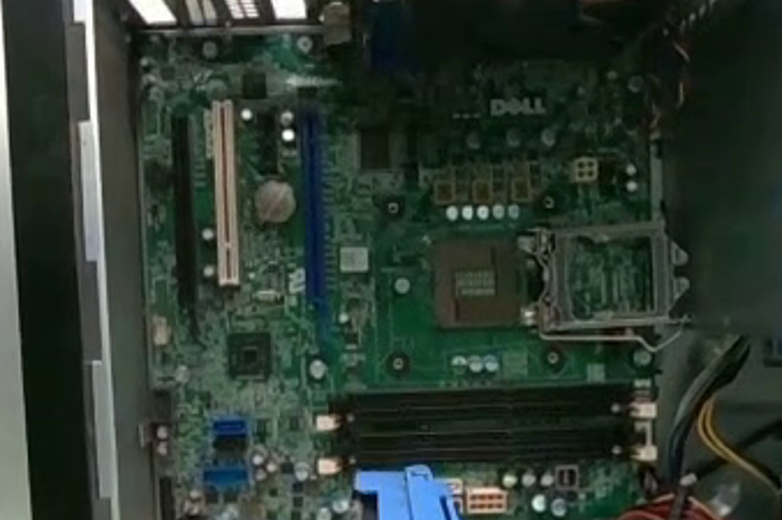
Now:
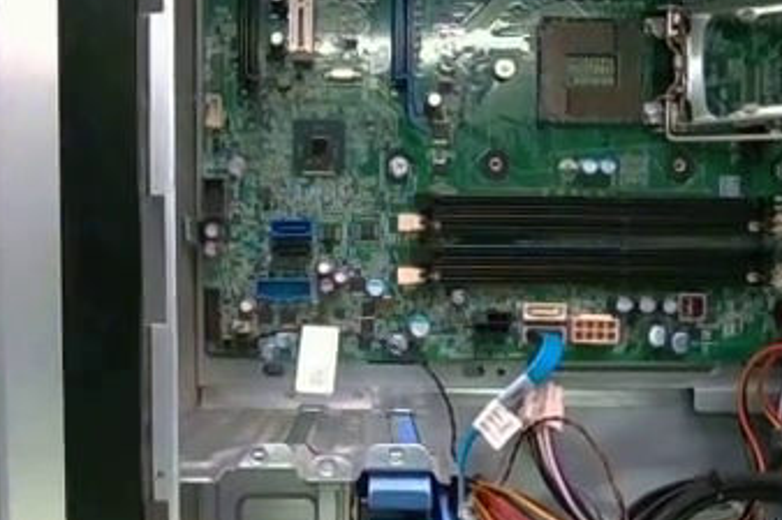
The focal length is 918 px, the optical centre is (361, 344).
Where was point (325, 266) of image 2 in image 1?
[258, 458]
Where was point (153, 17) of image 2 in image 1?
[94, 365]
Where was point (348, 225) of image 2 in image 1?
[277, 419]
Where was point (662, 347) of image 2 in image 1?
[544, 512]
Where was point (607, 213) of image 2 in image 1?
[493, 402]
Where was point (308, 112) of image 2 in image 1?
[239, 326]
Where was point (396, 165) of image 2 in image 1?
[315, 368]
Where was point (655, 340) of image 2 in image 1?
[538, 507]
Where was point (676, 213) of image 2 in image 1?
[550, 400]
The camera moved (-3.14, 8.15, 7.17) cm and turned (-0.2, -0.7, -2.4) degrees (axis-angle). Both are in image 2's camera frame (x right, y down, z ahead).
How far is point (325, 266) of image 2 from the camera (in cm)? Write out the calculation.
Same point in image 1: (258, 458)
Lens distortion: small
Corrected for the turn = (258, 458) rotated by (0.2, 0.7, 2.4) degrees = (265, 450)
Shift in y = 450 - 266 = 184 px
Pixels from centre = 450 - 344 = 106 px
Depth = (focal length * move down - pixels from centre * move ahead) / shift = (918 * 8.15 - 106 * 7.17) / 184 = (7481.7 - 760.02) / 184 = 6721.68 / 184 = 36.5 cm
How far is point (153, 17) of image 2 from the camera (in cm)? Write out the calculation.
Same point in image 1: (94, 365)
Lens distortion: small
Corrected for the turn = (94, 365) rotated by (0.2, 0.7, 2.4) degrees = (106, 351)
Shift in y = 351 - 17 = 334 px
Pixels from centre = 351 - 344 = 7 px
Depth = (focal length * move down - pixels from centre * move ahead) / shift = (918 * 8.15 - 7 * 7.17) / 334 = (7481.7 - 50.19) / 334 = 7431.51 / 334 = 22.3 cm
